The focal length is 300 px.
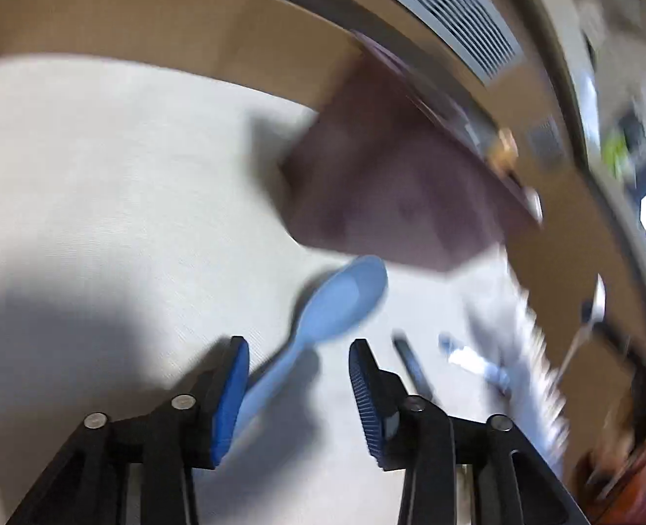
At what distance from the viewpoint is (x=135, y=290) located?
0.357 feet

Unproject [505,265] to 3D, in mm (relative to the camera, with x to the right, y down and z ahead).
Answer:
(265, 4, 379)

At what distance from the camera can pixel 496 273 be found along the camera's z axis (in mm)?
348

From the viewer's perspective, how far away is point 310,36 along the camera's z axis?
0.21 meters

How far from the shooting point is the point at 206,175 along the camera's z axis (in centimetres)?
16.1

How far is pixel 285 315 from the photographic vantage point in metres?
0.15

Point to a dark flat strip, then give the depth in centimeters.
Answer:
(411, 365), 17.8 centimeters

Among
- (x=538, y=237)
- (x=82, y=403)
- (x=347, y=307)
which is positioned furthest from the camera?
(x=538, y=237)

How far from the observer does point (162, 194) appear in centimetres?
13.8

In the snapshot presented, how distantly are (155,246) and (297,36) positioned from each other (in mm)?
210

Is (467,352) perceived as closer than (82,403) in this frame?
No

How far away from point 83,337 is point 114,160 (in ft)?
0.32

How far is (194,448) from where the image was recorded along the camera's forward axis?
0.06m

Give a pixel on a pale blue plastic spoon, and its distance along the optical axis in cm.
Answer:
[326,312], 15.4 cm

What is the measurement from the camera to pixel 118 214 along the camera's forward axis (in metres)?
0.12

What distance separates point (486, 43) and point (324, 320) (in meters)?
0.35

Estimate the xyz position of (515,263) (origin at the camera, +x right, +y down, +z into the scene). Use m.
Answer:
(0.580, 0.001, 0.771)

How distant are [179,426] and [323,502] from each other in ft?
0.29

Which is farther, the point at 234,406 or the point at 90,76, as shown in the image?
the point at 90,76
